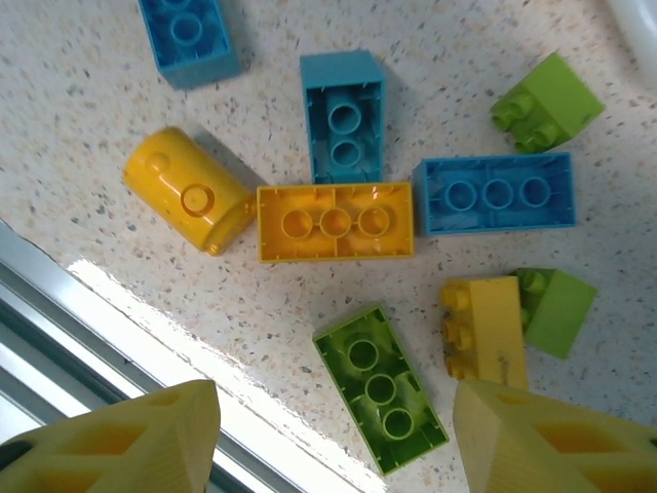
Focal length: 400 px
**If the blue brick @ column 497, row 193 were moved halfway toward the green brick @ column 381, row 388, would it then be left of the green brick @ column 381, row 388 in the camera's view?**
no

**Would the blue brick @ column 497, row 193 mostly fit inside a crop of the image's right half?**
yes

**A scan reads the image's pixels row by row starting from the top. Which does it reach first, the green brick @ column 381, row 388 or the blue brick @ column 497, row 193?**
the blue brick

